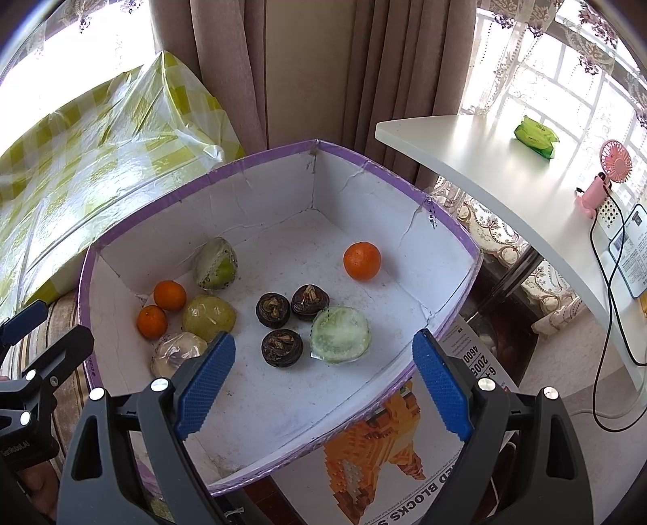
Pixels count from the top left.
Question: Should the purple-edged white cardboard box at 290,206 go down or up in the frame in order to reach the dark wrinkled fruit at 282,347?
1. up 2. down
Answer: 2

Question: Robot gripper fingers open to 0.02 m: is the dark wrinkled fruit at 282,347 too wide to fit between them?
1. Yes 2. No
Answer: 1

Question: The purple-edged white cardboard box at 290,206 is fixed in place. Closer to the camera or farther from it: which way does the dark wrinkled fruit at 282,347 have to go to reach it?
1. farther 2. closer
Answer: 1

